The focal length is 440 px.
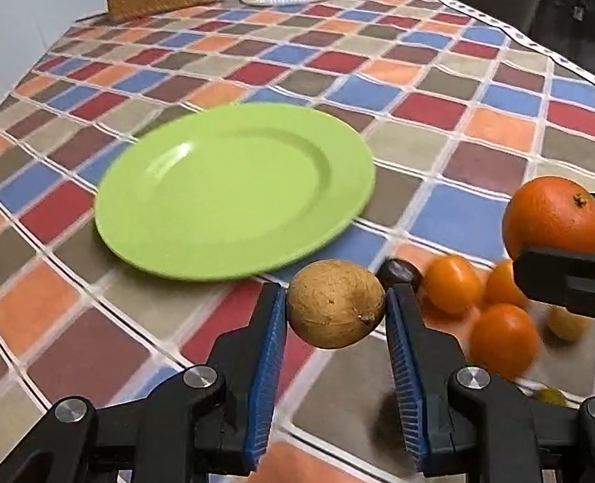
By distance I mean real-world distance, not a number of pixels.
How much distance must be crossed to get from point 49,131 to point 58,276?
27.2cm

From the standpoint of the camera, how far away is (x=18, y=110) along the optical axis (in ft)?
1.763

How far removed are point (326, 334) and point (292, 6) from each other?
2.705ft

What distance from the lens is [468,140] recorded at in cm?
37.2

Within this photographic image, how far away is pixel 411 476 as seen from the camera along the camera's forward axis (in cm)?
17.8

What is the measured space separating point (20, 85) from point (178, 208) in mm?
550

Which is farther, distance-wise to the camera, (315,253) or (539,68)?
(539,68)

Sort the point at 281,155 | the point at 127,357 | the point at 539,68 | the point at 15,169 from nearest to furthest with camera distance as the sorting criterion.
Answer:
the point at 127,357, the point at 281,155, the point at 15,169, the point at 539,68

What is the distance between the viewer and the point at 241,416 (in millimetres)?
79

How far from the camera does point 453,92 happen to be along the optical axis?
445 mm

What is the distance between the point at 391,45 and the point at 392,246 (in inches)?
16.04

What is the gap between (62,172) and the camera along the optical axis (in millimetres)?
395

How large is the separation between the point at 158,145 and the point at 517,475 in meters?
0.378

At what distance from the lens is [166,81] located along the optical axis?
536mm

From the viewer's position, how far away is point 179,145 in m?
0.379

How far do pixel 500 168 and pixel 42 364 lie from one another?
0.375m

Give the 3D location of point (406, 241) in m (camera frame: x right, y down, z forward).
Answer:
(0.073, 0.000, 0.289)

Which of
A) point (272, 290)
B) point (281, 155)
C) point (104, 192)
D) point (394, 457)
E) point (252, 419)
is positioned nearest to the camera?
point (252, 419)

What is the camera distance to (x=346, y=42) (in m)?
0.587

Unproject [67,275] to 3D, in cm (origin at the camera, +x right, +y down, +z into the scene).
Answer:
(-17.0, 2.9, 29.1)

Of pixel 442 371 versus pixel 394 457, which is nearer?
pixel 442 371

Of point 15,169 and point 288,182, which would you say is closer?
point 288,182

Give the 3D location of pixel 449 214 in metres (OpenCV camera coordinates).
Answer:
(0.110, -0.018, 0.304)
